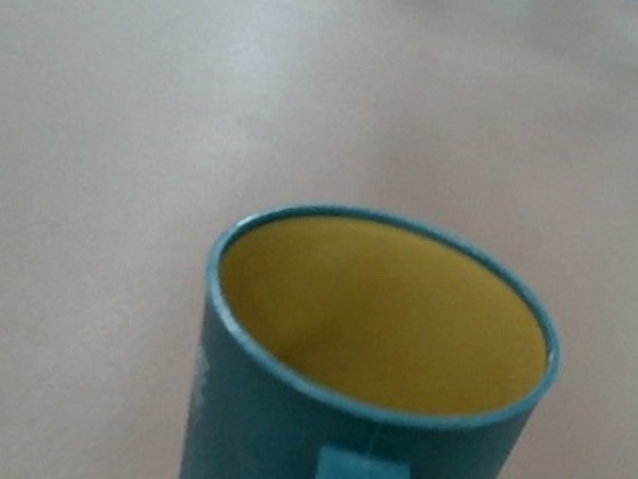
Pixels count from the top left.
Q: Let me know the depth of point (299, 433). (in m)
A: ~0.141 m
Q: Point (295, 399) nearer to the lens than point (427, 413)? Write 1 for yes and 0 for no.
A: 1
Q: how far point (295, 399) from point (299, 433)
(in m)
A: ~0.008 m
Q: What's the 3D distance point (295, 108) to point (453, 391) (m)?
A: ~0.351 m
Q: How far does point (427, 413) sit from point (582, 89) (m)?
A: ~0.630 m
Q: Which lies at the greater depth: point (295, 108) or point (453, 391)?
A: Point (295, 108)
